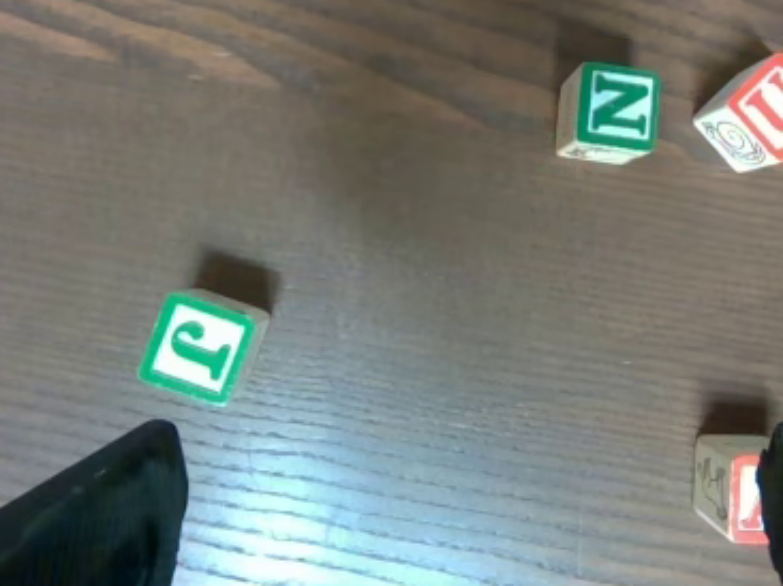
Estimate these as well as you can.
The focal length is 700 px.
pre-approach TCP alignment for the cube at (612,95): 5 centimeters to the right and 0 centimeters up
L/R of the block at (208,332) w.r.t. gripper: left
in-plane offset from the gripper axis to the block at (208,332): 8 centimeters to the left and 6 centimeters down
